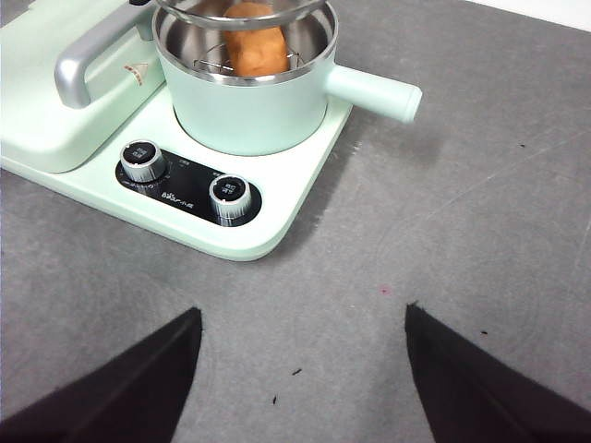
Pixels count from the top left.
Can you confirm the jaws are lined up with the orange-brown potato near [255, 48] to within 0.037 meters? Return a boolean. False
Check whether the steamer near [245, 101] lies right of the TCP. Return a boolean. False
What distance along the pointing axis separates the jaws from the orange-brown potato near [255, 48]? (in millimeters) About 274 millimeters
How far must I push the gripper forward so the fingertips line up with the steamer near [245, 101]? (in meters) About 0.239 meters
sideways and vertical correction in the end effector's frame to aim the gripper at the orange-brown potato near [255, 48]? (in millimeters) Left by 40 millimeters and up by 80 millimeters
